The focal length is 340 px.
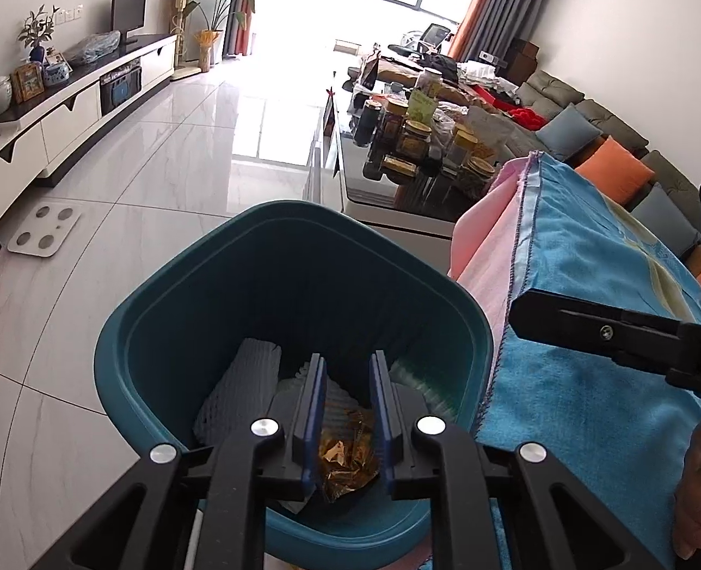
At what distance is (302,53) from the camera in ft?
11.281

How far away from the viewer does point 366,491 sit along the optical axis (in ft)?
0.793

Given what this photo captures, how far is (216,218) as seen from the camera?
1187 millimetres

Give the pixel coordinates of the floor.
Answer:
(137, 165)

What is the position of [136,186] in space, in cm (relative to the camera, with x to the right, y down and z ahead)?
(-91.8, -41.8, 117.8)

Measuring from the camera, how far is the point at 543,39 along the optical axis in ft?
7.825

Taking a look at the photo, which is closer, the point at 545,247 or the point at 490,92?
the point at 545,247

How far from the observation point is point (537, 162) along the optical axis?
12.67 inches

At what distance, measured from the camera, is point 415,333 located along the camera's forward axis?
24.8 centimetres

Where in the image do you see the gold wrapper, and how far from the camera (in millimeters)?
[346, 456], 271 millimeters

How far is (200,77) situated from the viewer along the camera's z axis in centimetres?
218.9

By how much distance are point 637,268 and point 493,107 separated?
2378mm

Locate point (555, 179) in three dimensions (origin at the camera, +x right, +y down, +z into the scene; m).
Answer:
(0.217, -0.110, 0.294)

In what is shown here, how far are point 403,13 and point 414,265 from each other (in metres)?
5.063

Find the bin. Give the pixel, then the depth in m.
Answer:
(213, 274), 0.202 m

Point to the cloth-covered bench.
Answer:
[589, 361]

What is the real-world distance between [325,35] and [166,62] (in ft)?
9.217

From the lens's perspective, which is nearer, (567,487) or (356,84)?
(567,487)

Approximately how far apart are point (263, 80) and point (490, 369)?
116.44 inches

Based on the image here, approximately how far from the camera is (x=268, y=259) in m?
0.240

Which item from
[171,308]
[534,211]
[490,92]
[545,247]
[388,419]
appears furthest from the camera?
[490,92]
